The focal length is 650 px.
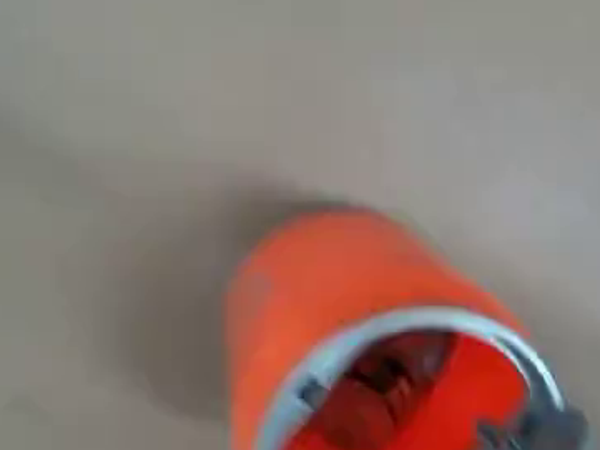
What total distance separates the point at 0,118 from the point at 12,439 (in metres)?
0.242

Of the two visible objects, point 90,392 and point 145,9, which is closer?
point 145,9

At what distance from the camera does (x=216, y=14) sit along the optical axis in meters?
0.463

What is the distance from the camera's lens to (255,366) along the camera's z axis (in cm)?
33.5

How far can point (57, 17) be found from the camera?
17.87 inches

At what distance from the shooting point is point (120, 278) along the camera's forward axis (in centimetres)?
49.3

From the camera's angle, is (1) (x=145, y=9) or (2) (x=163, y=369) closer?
(1) (x=145, y=9)

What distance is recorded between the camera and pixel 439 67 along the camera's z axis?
486 millimetres

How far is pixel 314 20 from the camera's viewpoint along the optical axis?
0.470m

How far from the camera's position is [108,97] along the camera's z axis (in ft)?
1.531

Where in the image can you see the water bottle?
(371, 401)

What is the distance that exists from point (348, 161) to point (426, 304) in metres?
0.215

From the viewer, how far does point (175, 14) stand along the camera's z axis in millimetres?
460

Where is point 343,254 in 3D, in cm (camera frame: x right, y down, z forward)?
(2.7, 1.8, 38.9)

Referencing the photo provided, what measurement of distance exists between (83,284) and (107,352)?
0.184ft

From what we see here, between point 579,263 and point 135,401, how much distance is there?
0.384 m

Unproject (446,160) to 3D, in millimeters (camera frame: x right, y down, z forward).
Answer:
(115, -51, 501)

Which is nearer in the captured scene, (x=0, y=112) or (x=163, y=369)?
(x=0, y=112)
